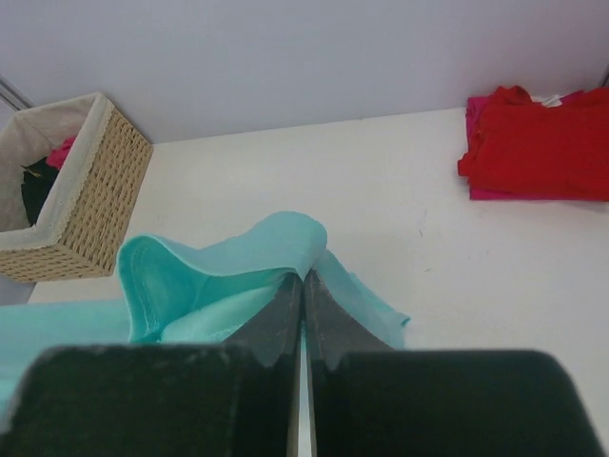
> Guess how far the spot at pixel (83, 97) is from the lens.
The spot at pixel (83, 97) sits about 79.3 centimetres away.
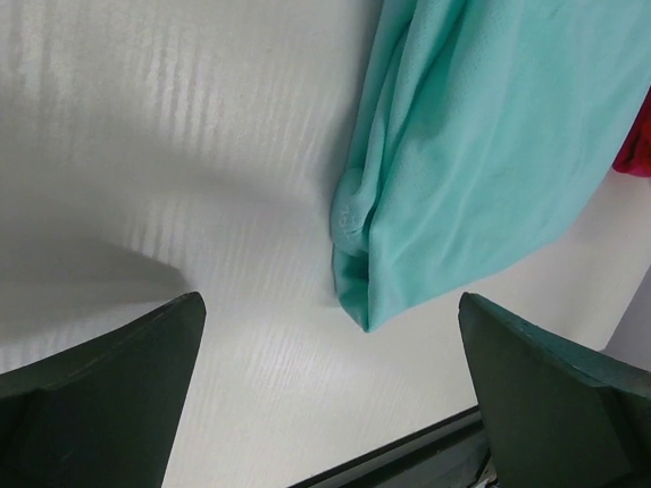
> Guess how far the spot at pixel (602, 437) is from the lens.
The spot at pixel (602, 437) sits about 6.8 centimetres away.
